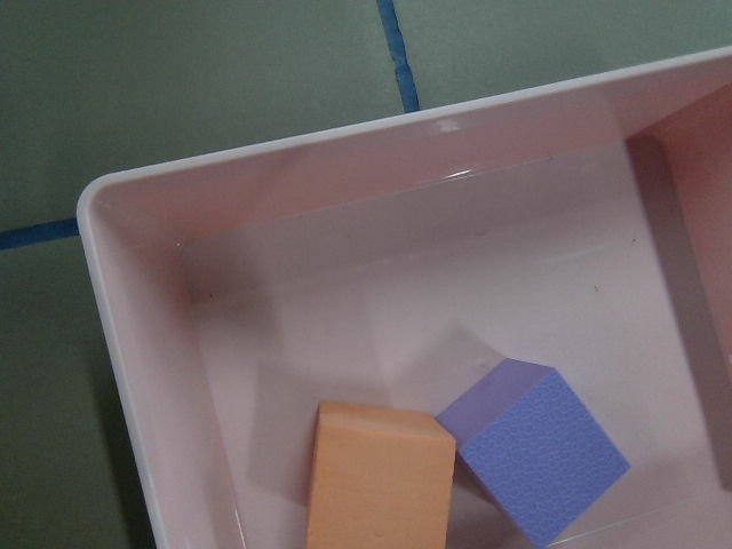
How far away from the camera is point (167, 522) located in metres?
0.20

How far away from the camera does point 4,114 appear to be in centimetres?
29.5

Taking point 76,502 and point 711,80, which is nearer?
point 711,80

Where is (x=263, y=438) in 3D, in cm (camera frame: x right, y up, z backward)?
(-5.7, -8.9, -29.6)

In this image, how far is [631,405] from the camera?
0.32 m

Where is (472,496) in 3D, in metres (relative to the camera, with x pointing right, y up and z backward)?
(0.061, -0.126, -0.304)

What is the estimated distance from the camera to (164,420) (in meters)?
0.22

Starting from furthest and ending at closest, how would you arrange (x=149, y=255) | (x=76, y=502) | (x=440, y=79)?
(x=440, y=79)
(x=76, y=502)
(x=149, y=255)

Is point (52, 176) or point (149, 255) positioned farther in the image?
point (52, 176)

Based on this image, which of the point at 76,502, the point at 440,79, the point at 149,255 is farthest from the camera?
the point at 440,79

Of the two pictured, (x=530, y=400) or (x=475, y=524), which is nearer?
(x=530, y=400)

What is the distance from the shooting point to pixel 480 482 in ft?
0.82

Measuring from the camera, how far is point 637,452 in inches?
12.53

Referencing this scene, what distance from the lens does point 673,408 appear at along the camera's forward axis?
12.72 inches

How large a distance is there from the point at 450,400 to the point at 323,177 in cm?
14.8

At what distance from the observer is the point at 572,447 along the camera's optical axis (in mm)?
254

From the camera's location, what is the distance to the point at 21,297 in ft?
0.95

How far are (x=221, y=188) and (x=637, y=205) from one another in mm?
252

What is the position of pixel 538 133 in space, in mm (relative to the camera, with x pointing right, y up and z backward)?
(87, 74, -271)

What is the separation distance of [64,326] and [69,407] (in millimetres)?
44

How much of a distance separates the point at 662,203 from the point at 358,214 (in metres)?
0.19

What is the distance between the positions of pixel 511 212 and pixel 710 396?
6.61 inches

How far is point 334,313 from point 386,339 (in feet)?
0.11
